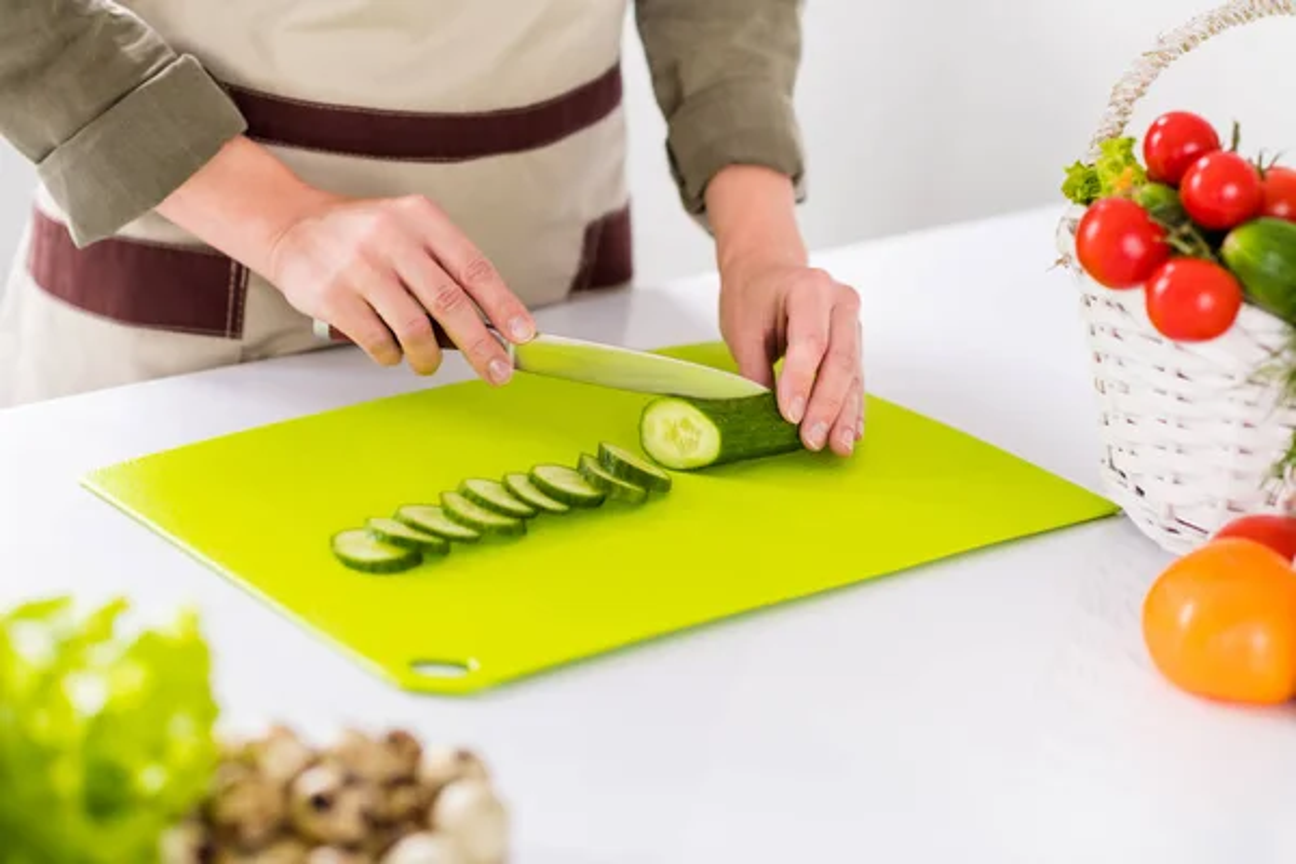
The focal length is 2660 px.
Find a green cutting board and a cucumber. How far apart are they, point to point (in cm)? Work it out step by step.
Green cutting board: at (577, 551), depth ≈ 115.4 cm
Cucumber: at (713, 430), depth ≈ 123.9 cm
Difference across the image ≈ 8.1 cm
Depth difference = 123.9 − 115.4 = 8.5 cm
Distance = √(difference across the image² + depth difference²) = √(8.1² + 8.5²) = 11.7 cm
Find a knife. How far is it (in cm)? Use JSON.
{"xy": [605, 366], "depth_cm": 131.2}
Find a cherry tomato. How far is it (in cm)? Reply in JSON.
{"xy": [1119, 243], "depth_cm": 110.6}
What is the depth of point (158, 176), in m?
1.301
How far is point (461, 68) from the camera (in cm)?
141.4
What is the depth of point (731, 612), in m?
1.103
